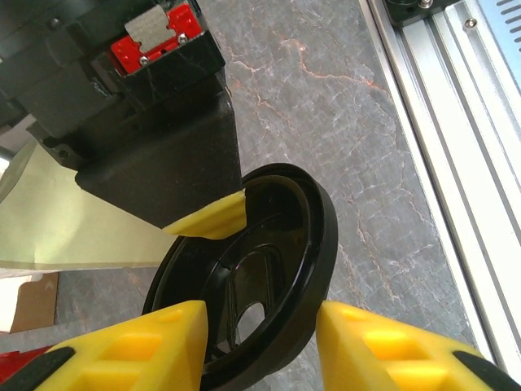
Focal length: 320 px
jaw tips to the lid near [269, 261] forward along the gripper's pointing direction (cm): 4.4
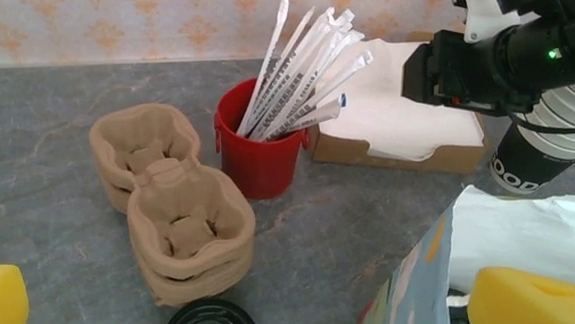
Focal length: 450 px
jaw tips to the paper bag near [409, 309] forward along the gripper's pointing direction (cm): 12.3
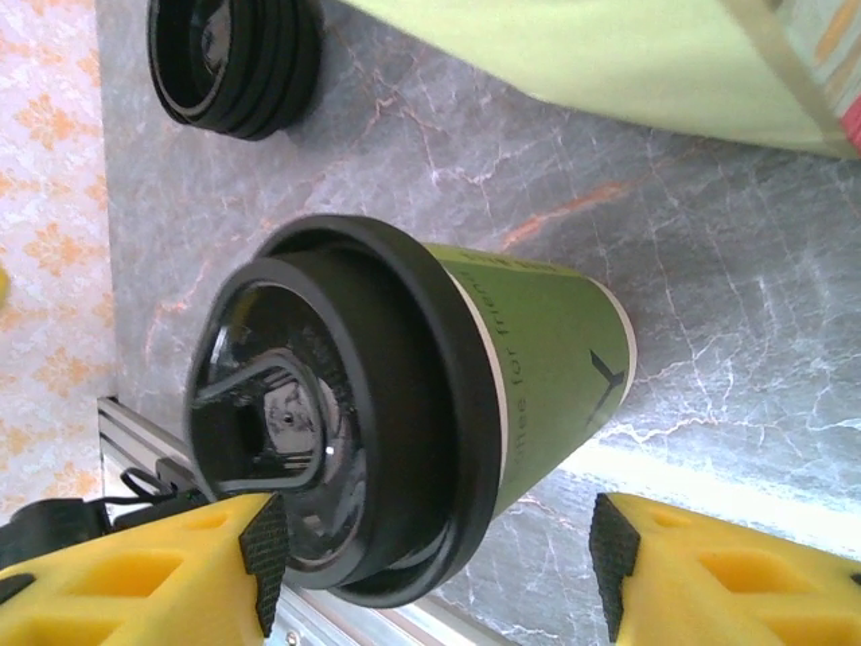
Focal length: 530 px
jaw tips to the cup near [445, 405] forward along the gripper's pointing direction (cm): 1.1
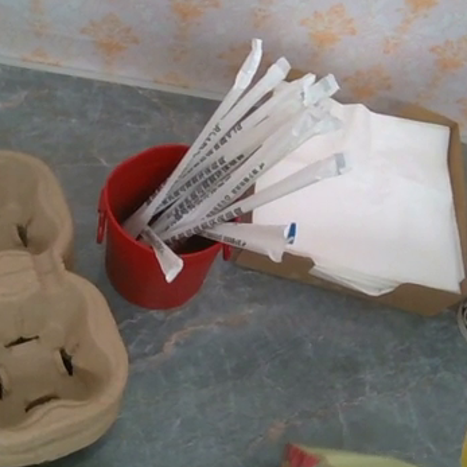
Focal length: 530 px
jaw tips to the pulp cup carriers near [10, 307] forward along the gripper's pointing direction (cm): 21.3
